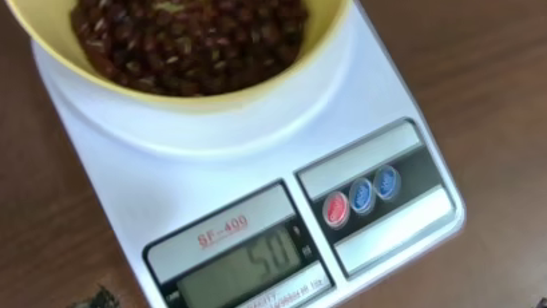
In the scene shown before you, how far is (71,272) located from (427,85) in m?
0.206

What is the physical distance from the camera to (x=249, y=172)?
7.88 inches

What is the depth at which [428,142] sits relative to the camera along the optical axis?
0.700 ft

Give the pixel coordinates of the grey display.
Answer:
[250, 267]

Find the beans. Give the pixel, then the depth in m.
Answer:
(187, 3), 0.193 m

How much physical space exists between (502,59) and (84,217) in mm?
247

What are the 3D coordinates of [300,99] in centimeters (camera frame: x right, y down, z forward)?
(1.3, -2.4, 19.7)

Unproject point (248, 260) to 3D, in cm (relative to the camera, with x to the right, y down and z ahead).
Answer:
(-1.1, 4.7, 19.4)

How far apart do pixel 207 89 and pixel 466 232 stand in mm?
153

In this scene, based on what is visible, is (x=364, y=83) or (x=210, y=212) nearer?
(x=210, y=212)

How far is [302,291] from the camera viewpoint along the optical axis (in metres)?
0.194

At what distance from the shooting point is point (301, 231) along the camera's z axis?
0.651 ft

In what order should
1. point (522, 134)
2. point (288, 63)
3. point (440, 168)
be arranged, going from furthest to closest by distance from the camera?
point (522, 134)
point (440, 168)
point (288, 63)

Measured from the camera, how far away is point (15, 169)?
216mm

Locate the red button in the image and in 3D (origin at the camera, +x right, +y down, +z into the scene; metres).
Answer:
(337,210), at (0.031, 0.027, 0.202)

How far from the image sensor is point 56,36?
166 millimetres

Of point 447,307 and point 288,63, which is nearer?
point 288,63

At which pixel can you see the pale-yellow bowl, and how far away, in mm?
[22, 3], 153 mm

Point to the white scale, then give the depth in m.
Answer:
[102, 158], 0.197 m

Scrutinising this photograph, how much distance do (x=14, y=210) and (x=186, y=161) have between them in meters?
0.083

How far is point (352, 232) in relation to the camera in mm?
201

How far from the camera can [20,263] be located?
0.673 ft
